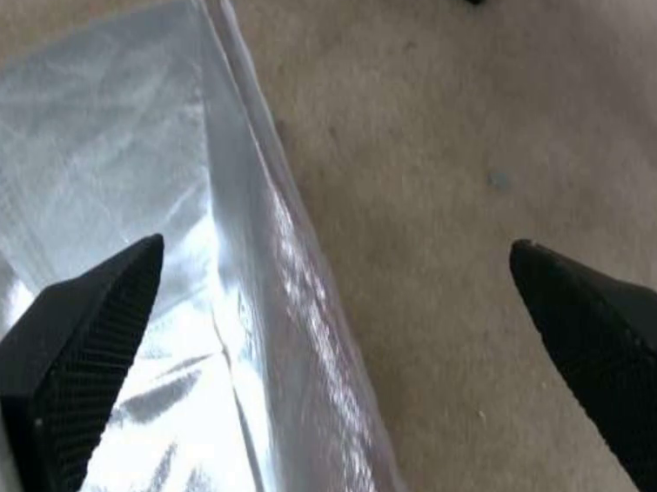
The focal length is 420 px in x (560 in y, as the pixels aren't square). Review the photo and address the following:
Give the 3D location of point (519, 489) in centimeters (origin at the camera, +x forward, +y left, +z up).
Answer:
(37.1, -16.1, -15.5)

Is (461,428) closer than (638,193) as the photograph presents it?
Yes

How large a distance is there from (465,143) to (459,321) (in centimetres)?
20.2

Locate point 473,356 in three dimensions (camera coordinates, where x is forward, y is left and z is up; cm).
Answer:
(41.8, -13.9, -8.0)

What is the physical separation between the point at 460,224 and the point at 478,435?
7.18 inches

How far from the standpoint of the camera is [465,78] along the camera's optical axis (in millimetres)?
609

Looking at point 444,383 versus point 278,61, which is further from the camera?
point 278,61

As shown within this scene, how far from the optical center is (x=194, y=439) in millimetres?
357

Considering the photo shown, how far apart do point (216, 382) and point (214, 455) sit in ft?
0.15

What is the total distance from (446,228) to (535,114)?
0.738 ft

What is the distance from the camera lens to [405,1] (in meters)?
0.67

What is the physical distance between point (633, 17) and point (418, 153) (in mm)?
501

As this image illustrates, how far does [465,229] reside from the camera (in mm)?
493

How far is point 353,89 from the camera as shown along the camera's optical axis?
0.57 meters

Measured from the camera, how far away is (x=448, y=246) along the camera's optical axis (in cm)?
47.8

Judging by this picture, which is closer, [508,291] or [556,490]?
[556,490]

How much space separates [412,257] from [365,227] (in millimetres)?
57

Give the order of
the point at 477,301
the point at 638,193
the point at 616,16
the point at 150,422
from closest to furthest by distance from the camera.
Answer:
1. the point at 150,422
2. the point at 477,301
3. the point at 638,193
4. the point at 616,16

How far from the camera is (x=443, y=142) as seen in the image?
549 mm

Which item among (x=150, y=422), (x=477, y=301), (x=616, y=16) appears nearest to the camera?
(x=150, y=422)

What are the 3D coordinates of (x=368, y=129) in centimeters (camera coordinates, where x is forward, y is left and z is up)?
(54.0, -5.0, 11.2)

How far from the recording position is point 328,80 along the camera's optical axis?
0.57 meters

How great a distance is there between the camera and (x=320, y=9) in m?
0.63
